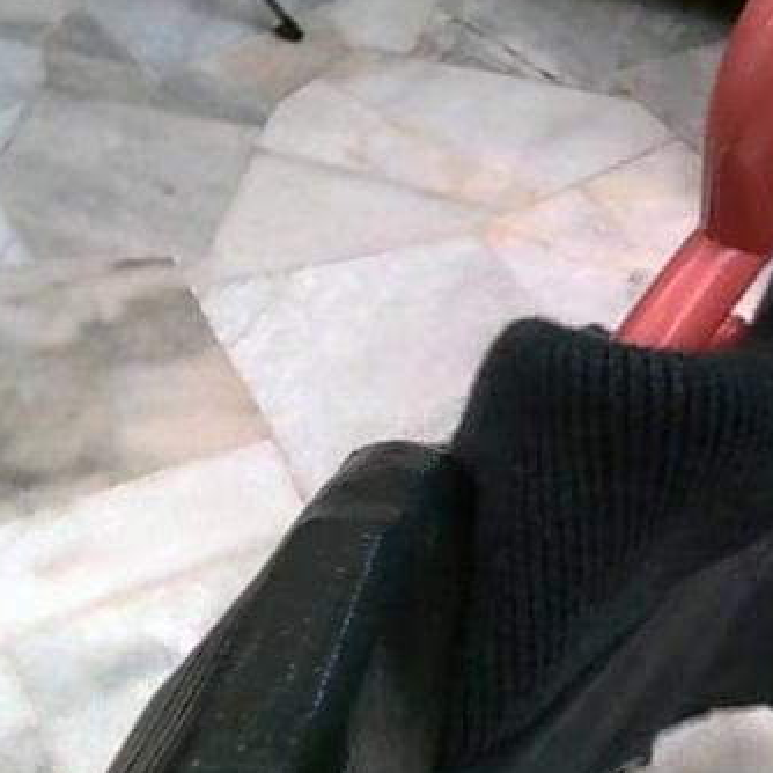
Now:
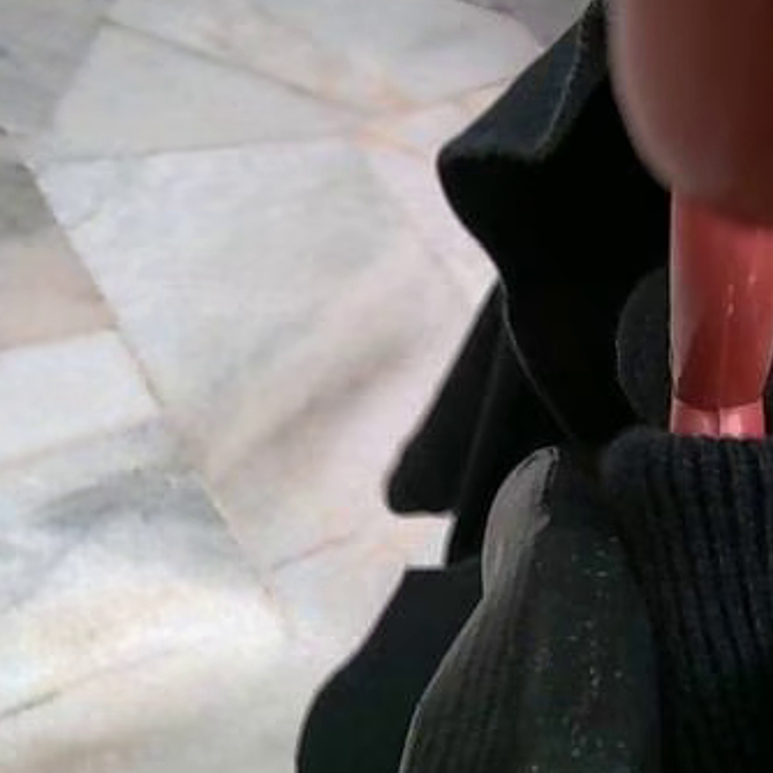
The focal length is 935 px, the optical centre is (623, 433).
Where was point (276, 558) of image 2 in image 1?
hidden
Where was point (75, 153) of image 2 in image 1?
[232, 275]
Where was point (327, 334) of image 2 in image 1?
hidden
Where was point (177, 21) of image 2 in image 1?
[319, 142]
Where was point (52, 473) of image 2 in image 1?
[217, 581]
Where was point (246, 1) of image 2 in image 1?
[380, 115]
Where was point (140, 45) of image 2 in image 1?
[287, 168]
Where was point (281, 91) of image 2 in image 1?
[414, 197]
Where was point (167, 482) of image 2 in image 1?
hidden
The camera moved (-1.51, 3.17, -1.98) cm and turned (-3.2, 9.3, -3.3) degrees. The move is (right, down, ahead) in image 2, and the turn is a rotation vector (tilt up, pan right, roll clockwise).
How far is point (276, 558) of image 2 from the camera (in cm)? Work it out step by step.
Same point in image 1: hidden, so can't triangulate
Depth by eye: about 83.1 cm
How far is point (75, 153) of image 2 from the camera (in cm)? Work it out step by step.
Same point in image 1: (232, 275)
Lens distortion: too large to triangulate
Depth by eye: about 99.4 cm
